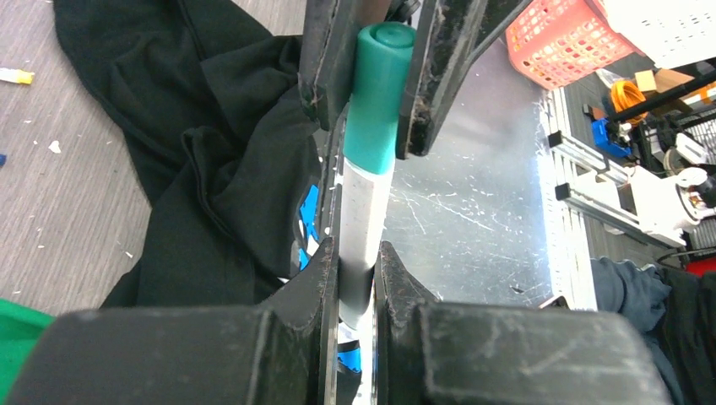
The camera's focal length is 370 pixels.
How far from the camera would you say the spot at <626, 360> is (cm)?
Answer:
Somewhere near 3.1 cm.
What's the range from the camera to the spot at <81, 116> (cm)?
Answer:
Its depth is about 31.1 cm.
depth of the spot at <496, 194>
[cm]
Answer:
57.5 cm or so.
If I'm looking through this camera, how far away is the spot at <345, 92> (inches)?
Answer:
Approximately 2.7 in.
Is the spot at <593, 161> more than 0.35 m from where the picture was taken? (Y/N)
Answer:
Y
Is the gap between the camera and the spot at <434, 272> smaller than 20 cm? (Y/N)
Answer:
N
